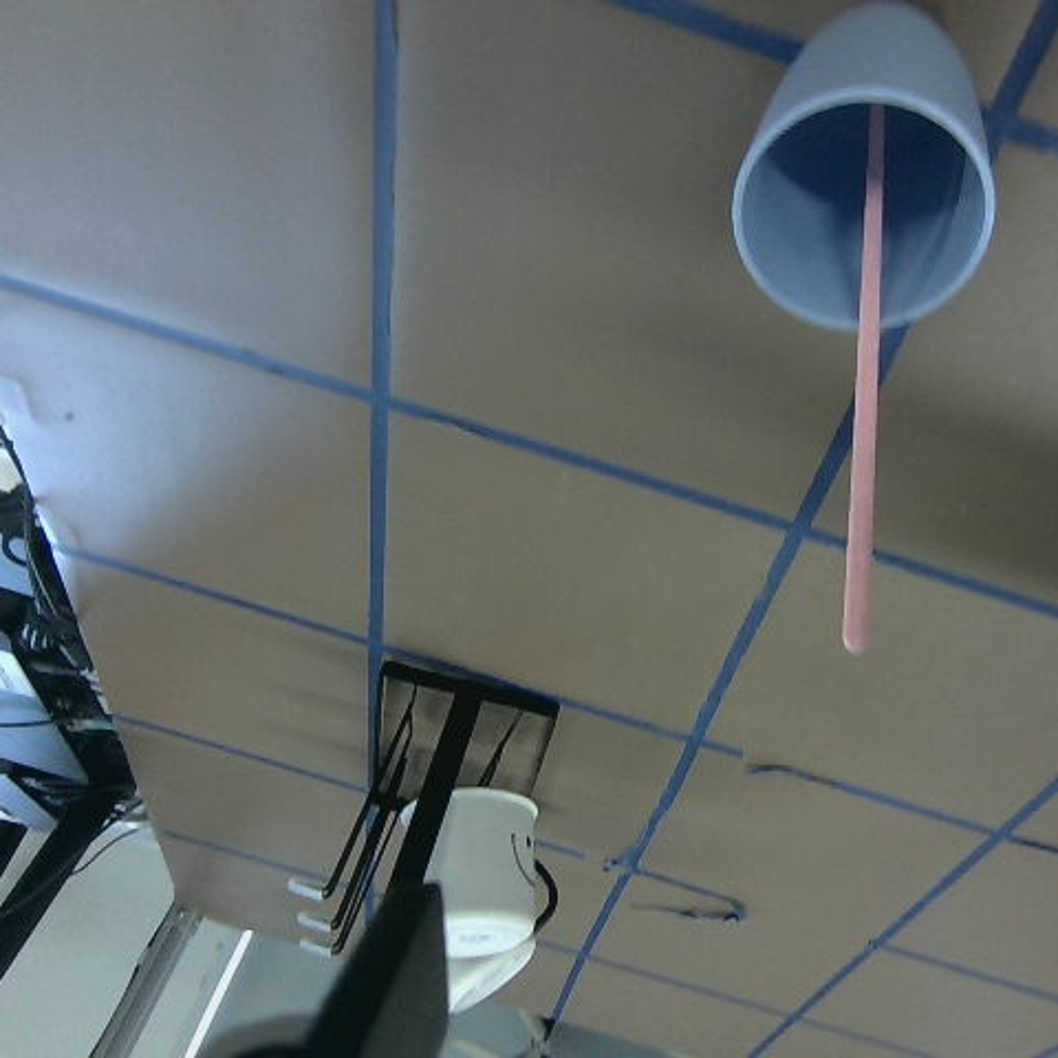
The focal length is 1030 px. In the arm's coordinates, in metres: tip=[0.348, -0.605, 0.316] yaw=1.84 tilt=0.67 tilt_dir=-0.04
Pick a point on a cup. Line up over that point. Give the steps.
Cup: pixel (867, 190)
Where the gripper would land: (876, 203)
Offset right in the picture ≈ -0.004 m
Offset up in the picture ≈ 0.000 m
Picture right, in the arm's axes = (cos(yaw), sin(yaw)) = (cos(1.84), sin(1.84)) = (-0.266, 0.964)
Picture up, in the arm's axes = (-sin(yaw), cos(yaw)) = (-0.964, -0.266)
Move = offset right × picture right + offset up × picture up = -0.004 × (-0.266, 0.964) + 0.000 × (-0.964, -0.266) = (0.001, -0.004) m
Target = tip + move = (0.348, -0.605) + (0.001, -0.004) = (0.349, -0.609) m
Distance to move = √(0.001² + (-0.004)²) = 0.004 m
Already lined up (within 0.02 m)? 0.004 < 0.02, so yes
